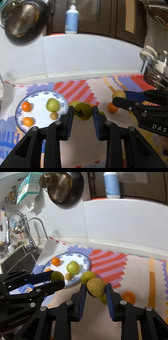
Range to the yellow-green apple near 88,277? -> 252 mm
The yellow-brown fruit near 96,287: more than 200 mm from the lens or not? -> No
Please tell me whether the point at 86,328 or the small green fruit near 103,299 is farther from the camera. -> The small green fruit near 103,299
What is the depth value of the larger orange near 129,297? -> 177 mm
